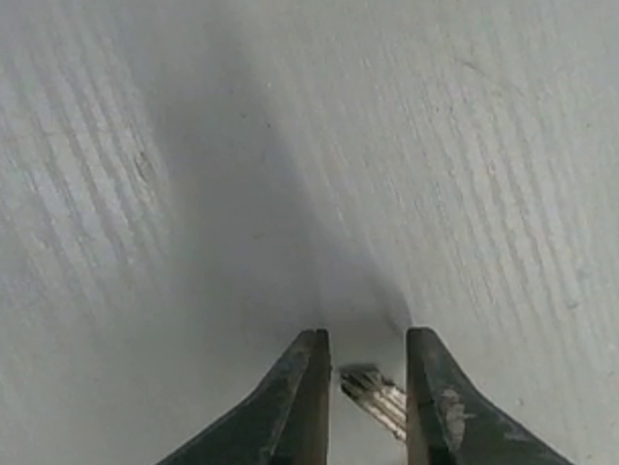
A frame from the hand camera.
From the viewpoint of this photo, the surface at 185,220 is 14.1 centimeters away.
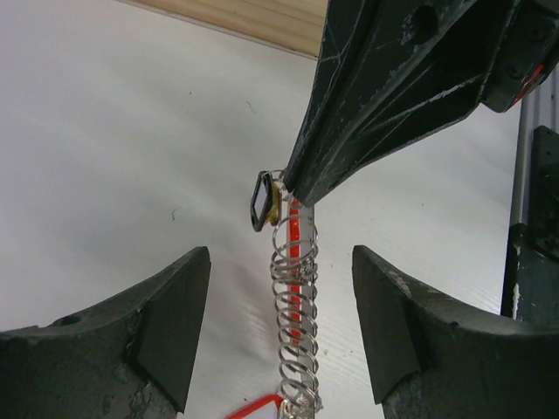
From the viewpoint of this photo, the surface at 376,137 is 13.4 centimeters away.
